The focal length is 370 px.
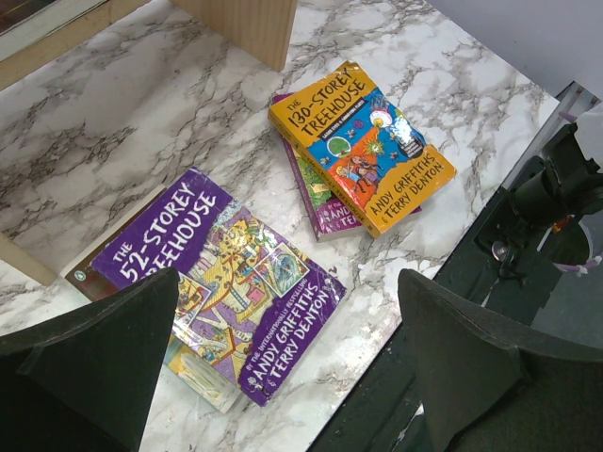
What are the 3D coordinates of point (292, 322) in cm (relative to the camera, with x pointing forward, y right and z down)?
(33.4, -1.1, 8.3)

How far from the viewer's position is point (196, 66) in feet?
1.615

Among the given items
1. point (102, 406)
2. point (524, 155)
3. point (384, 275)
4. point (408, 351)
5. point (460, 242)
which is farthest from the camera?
point (524, 155)

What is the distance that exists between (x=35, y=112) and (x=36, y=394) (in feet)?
1.517

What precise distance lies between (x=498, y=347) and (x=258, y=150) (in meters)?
0.416

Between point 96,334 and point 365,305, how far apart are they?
34.1 centimetres

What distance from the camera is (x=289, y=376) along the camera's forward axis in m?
0.361

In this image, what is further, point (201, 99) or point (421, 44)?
point (421, 44)

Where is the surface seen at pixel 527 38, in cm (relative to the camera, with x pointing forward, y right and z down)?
(63.4, 38.7, -33.4)

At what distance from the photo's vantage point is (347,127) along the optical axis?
17.28 inches

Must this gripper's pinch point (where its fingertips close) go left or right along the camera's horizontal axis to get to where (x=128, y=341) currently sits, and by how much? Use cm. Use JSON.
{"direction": "left", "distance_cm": 4.4}

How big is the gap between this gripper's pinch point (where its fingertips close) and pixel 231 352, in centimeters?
19.6

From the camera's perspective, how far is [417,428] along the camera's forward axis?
0.362 metres

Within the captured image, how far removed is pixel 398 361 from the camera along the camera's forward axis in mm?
389

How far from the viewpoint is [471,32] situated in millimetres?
681

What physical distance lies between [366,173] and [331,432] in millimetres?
270

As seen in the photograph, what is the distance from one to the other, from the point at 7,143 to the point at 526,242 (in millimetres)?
626

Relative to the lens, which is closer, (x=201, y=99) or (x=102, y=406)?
(x=102, y=406)

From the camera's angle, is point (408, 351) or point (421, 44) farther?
point (421, 44)

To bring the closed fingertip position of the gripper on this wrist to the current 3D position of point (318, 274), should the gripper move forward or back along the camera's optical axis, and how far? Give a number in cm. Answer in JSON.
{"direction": "forward", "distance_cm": 20.4}

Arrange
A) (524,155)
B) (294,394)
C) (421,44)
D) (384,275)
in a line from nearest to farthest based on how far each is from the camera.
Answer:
1. (294,394)
2. (384,275)
3. (524,155)
4. (421,44)

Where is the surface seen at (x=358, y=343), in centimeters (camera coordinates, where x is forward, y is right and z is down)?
(38.8, 5.7, 11.8)

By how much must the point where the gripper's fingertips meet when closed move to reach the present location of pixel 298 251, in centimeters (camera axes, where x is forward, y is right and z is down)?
(20.8, 0.0, 0.2)

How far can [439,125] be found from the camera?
541 mm

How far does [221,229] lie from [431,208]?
0.897 ft

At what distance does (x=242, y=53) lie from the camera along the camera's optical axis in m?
0.519

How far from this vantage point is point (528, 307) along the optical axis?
1.456 feet
